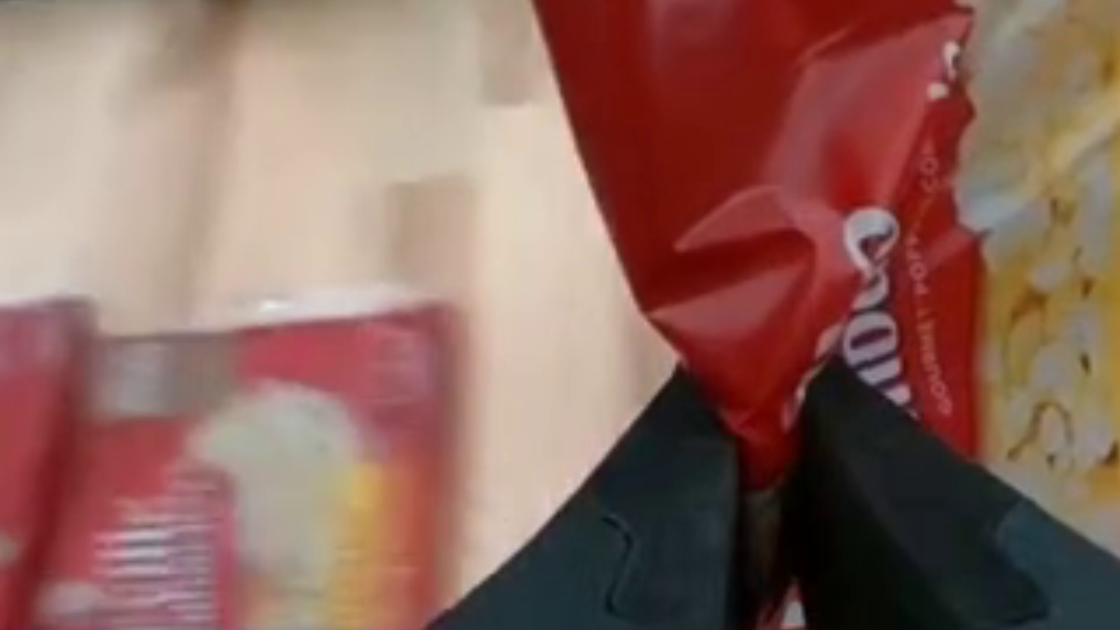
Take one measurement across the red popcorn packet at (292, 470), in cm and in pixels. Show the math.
Real span ≈ 10.8 cm
Edge pixels: (71, 470), (446, 470)
Span in pixels = 446 − 71 = 375 px
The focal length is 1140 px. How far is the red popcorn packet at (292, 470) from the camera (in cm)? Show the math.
Distance from the camera = focal length × real span / span in pixels = 1140 × 10.8 / 375 = 32.8 cm
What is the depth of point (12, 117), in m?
0.422
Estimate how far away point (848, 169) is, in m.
0.091
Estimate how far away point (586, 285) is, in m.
0.351
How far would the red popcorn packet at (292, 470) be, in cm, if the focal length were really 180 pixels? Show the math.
Distance from the camera = focal length × real span / span in pixels = 180 × 10.8 / 375 = 5.2 cm
